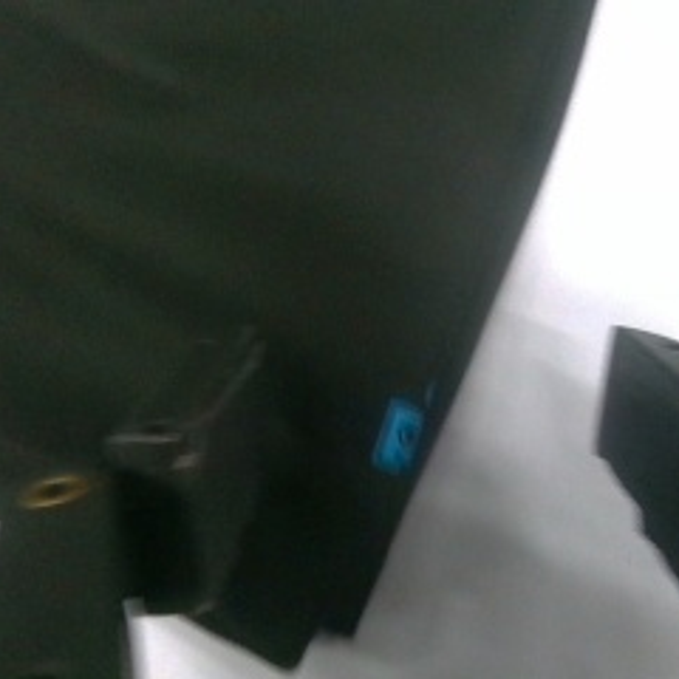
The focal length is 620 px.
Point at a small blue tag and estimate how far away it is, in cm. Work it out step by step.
Location: (403, 431)
Endpoints: (391, 470), (410, 405)
Span in the image = sqrt((410 - 391)**2 + (470 - 405)**2) = 68 px
Physical span ~ 1.3 cm
Distance from the camera = focal length * physical span / span in the image = 620 * 1.3 / 68 = 11.9 cm
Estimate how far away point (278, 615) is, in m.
0.093
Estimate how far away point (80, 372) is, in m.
0.111
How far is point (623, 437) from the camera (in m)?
0.093
